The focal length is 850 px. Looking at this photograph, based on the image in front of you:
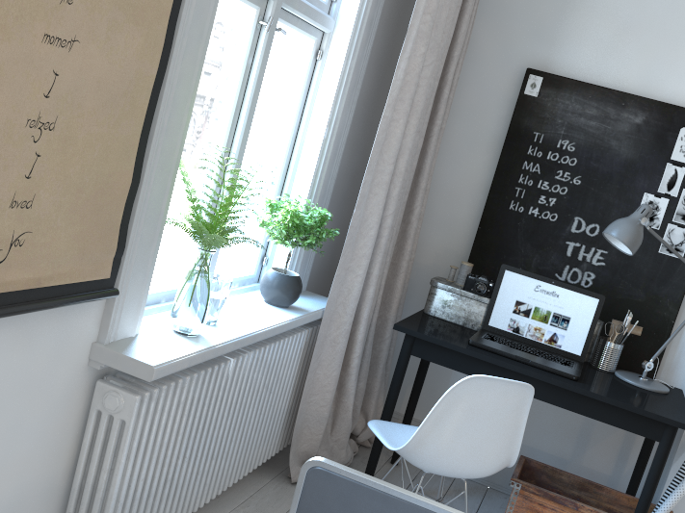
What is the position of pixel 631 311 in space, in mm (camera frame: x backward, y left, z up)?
(-3729, -1277, -243)

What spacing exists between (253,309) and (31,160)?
1.37 m

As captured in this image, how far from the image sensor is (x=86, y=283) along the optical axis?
6.56 ft

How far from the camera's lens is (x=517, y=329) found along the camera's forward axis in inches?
140

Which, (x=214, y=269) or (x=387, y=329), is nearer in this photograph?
(x=214, y=269)

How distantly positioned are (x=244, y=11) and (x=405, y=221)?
1396 mm

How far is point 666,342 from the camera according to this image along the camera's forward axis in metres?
3.50

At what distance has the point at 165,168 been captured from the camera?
2.21 m

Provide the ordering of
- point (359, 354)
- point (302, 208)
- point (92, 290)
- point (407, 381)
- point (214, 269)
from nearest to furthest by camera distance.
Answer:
point (92, 290), point (214, 269), point (302, 208), point (359, 354), point (407, 381)

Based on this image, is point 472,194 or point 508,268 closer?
point 508,268

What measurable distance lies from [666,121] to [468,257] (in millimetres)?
1051

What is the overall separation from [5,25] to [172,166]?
75cm

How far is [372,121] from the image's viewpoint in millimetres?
3755

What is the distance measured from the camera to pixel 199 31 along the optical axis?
216cm

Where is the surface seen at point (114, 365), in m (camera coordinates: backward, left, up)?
(-2.15, 0.57, -0.27)

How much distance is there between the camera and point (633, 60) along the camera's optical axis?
372cm

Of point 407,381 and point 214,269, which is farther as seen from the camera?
point 407,381

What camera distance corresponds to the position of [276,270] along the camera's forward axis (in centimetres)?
319

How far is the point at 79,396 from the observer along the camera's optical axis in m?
2.19

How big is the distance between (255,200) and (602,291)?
1634mm

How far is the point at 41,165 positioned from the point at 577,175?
2627 millimetres

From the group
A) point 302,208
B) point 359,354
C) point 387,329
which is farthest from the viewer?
point 387,329

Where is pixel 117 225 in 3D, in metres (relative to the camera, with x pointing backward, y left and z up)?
(-2.05, 0.53, 0.07)
